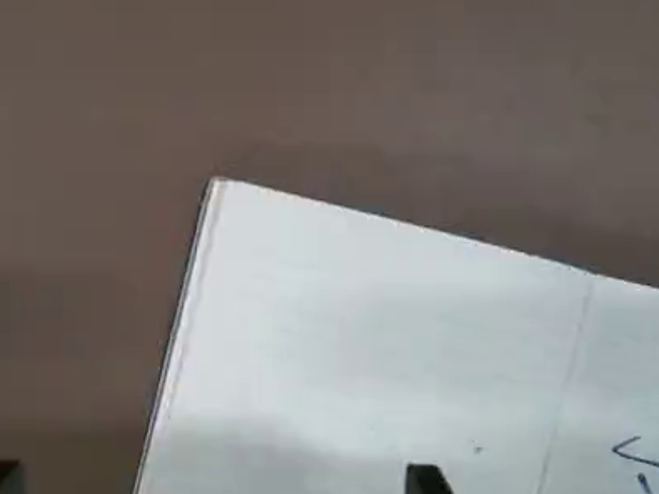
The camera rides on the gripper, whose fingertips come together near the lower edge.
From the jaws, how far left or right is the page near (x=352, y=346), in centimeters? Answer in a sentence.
In the left-right direction, the page near (x=352, y=346) is displaced from the claw by 4.2 centimeters right.

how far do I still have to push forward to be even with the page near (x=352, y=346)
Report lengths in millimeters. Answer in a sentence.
Only counting the approach direction, the page near (x=352, y=346) is forward of the fingertip plane by 77 millimeters.

